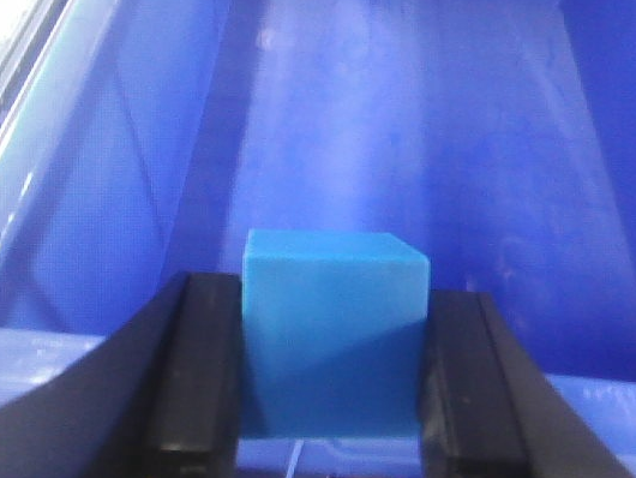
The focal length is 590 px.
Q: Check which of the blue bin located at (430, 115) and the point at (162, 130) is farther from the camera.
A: The blue bin located at (430, 115)
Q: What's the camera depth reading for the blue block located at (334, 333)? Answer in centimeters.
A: 10.3 centimetres
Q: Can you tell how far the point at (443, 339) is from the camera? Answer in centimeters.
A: 9.5 centimetres
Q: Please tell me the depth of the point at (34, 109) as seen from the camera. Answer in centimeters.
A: 20.3 centimetres
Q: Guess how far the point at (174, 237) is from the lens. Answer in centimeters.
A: 36.5 centimetres
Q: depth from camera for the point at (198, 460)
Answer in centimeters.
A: 7.5 centimetres
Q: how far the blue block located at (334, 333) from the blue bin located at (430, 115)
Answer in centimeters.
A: 37.3 centimetres
